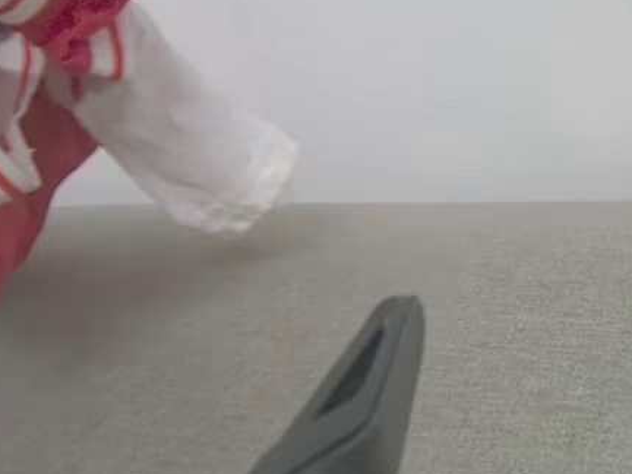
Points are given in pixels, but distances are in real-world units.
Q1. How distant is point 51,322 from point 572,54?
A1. 12.4 inches

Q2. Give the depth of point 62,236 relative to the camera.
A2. 19.7 inches

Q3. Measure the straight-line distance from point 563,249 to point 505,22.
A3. 7.6 inches

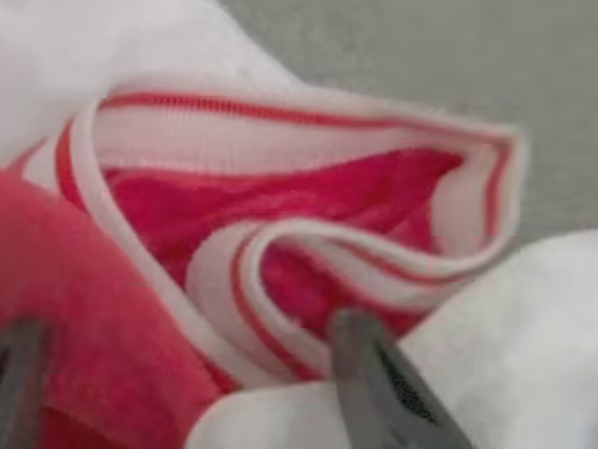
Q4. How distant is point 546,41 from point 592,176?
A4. 2.1 inches

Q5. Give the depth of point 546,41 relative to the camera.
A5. 9.5 inches

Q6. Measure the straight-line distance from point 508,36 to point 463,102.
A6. 1.3 inches

